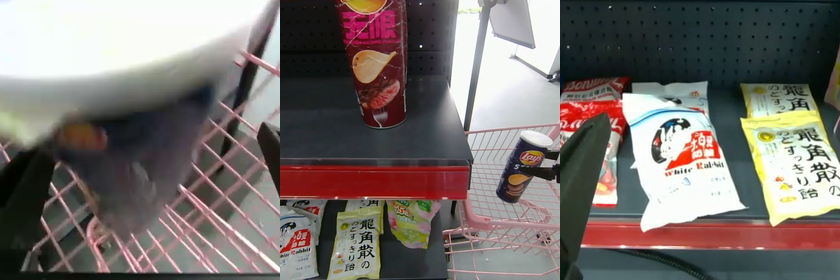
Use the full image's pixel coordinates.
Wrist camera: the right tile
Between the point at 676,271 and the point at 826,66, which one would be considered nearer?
the point at 826,66

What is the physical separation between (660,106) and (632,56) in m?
0.144

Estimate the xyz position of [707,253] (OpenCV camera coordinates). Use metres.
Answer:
(0.015, 0.246, 0.637)

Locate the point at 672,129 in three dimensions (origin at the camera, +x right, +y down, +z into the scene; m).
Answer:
(-0.034, -0.012, 0.361)

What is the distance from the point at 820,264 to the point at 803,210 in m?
0.379

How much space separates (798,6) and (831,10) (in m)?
0.048

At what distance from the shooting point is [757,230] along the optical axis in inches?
13.38

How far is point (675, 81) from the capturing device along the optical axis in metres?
0.504

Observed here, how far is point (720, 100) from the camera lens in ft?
1.578

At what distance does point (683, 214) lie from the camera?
1.052 ft

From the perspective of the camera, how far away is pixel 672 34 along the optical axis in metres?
0.446

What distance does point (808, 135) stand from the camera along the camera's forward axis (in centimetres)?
39.9

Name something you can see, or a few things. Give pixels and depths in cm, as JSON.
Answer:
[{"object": "yellow lozenge bag", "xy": [798, 165], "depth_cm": 36.7}, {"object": "white candy bag", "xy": [682, 150], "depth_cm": 35.6}]

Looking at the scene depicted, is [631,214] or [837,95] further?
[837,95]

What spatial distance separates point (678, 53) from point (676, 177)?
223mm

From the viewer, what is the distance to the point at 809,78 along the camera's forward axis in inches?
19.22

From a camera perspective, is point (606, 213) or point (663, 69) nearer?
point (606, 213)

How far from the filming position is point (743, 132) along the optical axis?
42.9 cm
